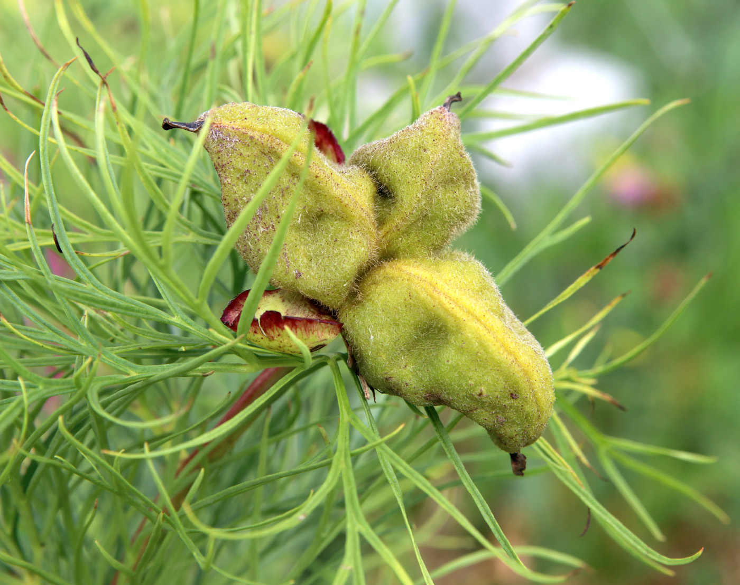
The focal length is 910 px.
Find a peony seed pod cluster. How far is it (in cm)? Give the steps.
Pixel: (388, 262)
Edges: (240, 106), (542, 431)
Size in pixels = √((542 - 240)² + (431 - 106)²) = 444 px
True size ≈ 3.9 cm
Depth = focal length × true size / size in pixels = 910 × 3.9 / 444 = 8.0 cm
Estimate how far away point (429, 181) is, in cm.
8.3
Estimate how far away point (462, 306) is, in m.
0.079
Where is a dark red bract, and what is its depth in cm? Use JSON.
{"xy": [326, 141], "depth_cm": 8.8}
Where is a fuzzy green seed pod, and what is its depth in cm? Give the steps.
Pixel: (450, 345)
Edges: (360, 281), (549, 417)
Size in pixels = √((549 - 360)² + (417 - 281)²) = 233 px
True size ≈ 2.1 cm
Depth = focal length × true size / size in pixels = 910 × 2.1 / 233 = 8.2 cm
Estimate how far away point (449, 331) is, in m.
0.079
